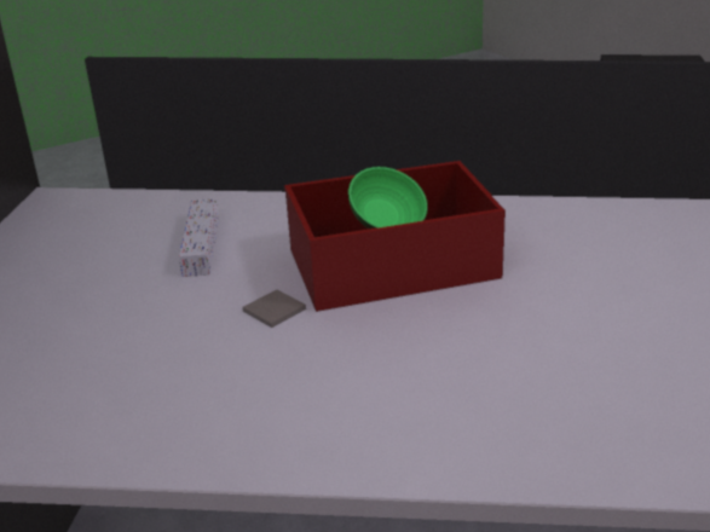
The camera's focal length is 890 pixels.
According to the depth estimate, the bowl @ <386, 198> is 1.41 metres from the camera.
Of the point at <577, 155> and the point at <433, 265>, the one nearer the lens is the point at <433, 265>.
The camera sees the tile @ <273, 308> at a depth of 1.33 metres.
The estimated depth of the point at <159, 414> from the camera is 1.14 metres.
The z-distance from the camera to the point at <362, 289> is 1.33 metres.
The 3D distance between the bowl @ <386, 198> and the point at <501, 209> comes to 0.19 metres.
